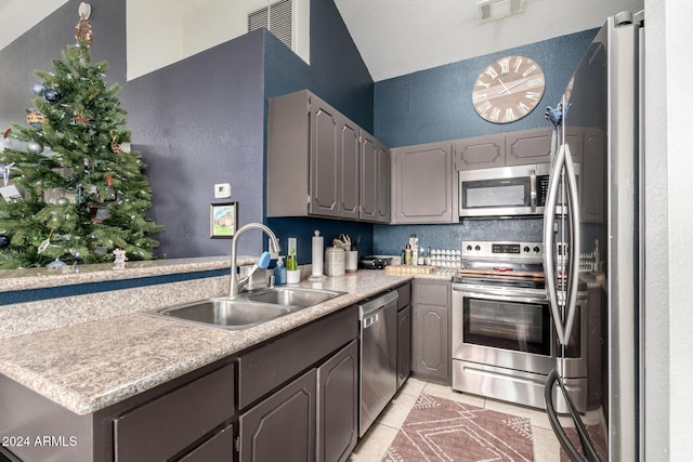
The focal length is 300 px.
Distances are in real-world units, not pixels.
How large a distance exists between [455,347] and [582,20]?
125 inches

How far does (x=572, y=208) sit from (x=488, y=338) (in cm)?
160

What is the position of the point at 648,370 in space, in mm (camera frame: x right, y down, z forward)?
(649, 301, 646)

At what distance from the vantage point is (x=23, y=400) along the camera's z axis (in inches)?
31.4

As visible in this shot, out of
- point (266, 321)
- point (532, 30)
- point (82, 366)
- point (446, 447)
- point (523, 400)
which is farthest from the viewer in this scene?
point (532, 30)

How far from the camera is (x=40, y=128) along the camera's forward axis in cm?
187

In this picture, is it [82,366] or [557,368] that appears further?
[557,368]

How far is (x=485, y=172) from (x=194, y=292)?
2508mm

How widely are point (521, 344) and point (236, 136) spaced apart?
258 centimetres

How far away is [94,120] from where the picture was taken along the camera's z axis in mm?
2033

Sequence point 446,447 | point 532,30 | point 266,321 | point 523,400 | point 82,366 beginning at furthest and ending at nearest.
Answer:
point 532,30 > point 523,400 > point 446,447 > point 266,321 > point 82,366

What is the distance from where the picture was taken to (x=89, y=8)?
320 cm

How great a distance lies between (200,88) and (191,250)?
1.32 meters

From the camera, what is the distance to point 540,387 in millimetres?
2135

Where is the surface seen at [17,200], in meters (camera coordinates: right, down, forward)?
(-1.99, -0.18, 1.82)

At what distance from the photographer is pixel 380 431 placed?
196 centimetres

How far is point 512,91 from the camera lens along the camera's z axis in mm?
3076

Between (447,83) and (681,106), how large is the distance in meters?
3.17

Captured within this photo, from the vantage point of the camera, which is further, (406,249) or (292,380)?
(406,249)

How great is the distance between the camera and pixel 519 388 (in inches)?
86.6

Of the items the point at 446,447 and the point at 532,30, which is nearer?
the point at 446,447

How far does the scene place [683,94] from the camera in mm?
557

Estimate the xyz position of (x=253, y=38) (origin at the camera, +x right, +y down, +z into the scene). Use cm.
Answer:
(-67, -138, 216)
